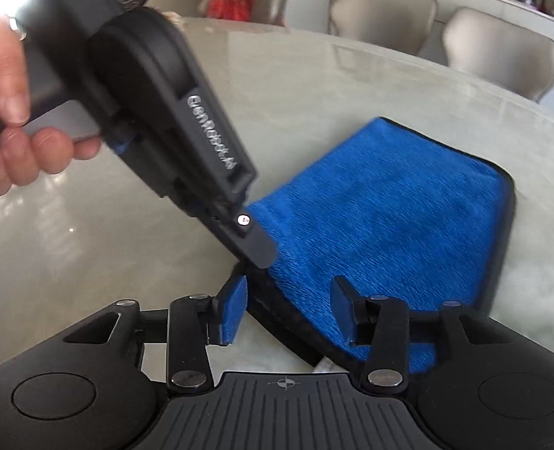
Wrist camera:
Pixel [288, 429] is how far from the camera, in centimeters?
4.3 cm
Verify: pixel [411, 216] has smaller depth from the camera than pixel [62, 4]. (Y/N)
N
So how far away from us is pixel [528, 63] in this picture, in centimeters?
80.3 cm
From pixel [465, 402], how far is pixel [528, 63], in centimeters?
127.6 cm
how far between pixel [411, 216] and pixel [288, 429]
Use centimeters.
24.4 cm
